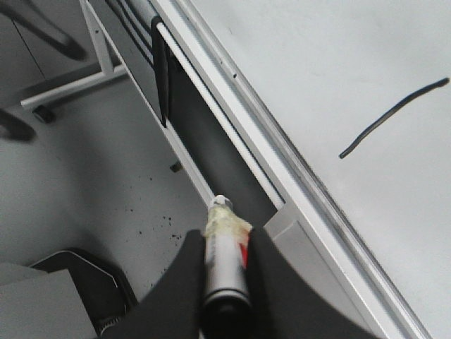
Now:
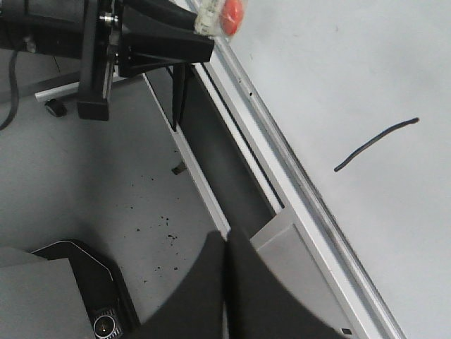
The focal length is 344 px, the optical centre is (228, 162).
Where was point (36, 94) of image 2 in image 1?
[22, 102]
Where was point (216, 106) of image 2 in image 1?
[202, 95]
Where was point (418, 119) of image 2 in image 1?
[447, 79]
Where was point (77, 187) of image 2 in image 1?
[73, 194]
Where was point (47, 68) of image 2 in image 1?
[30, 73]
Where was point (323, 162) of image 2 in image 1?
[325, 148]
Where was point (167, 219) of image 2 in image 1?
[169, 218]
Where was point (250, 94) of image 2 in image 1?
[234, 76]
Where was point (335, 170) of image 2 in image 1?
[340, 157]
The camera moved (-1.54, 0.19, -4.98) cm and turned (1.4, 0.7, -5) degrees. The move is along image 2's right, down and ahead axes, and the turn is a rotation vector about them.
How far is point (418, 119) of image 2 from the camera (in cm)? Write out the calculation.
Same point in image 1: (447, 79)
Lens distortion: small
Without the rotation = (447, 79) rotated by (-1.4, -0.7, 5) degrees = (446, 107)
Shift in x = 446 - 418 = 28 px
Pixels from centre = 446 - 228 = 218 px
Depth = (focal length * move right - pixels from centre * move ahead) / shift = (344 * (-1.54) - 218 * (-4.98)) / 28 = (-529.76 - (-1085.64)) / 28 = 555.88 / 28 = 19.9 cm
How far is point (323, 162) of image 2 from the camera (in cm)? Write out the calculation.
Same point in image 1: (325, 148)
Lens distortion: small
Without the rotation = (325, 148) rotated by (-1.4, -0.7, 5) degrees = (321, 165)
Shift in y = 165 - 162 = 3 px, too small to triangulate
Depth by eye ≈ 29.7 cm
